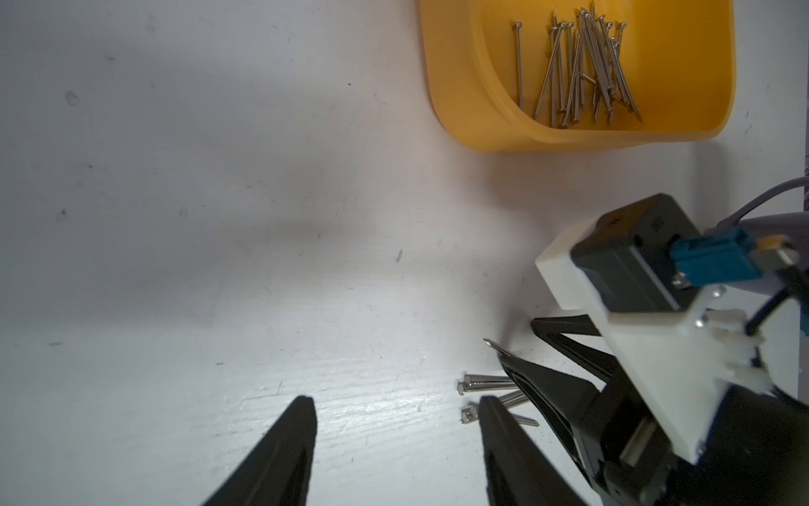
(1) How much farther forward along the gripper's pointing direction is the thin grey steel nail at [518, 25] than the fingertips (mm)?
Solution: 196
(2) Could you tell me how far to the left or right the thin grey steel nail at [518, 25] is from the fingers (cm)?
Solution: right by 8.8
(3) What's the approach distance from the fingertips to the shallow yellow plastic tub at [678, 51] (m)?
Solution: 0.216
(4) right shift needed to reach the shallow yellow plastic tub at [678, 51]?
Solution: yep
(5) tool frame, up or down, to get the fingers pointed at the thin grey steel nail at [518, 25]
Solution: up
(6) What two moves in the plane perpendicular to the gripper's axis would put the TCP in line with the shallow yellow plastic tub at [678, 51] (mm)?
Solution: right by 231 and up by 118
